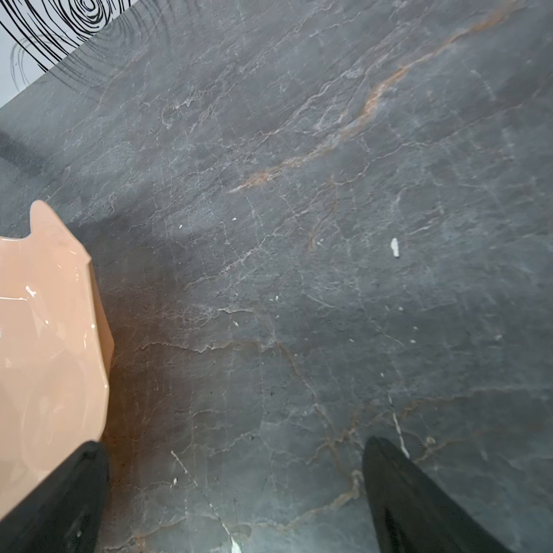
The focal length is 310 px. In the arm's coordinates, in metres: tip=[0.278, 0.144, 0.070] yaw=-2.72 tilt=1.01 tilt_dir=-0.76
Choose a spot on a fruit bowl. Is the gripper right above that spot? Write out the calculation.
Fruit bowl: at (1, 366)
Spot straight below the gripper: (299, 446)
Offset right in the picture: about -0.250 m
Offset up in the picture: about 0.054 m
Picture right, in the arm's axes = (cos(yaw), sin(yaw)) = (cos(-2.72), sin(-2.72)) = (-0.912, -0.409)
Picture up, in the arm's axes = (-sin(yaw), cos(yaw)) = (0.409, -0.912)
Move = offset right * picture right + offset up * picture up = -0.250 * (-0.912, -0.409) + 0.054 * (0.409, -0.912) = (0.250, 0.053) m
Target = tip + move = (0.278, 0.144) + (0.250, 0.053) = (0.528, 0.197) m
Distance to move = sqrt(0.250^2 + 0.053^2) = 0.256 m
Lined up (within 0.02 m)? 0.256 >= 0.02, so no
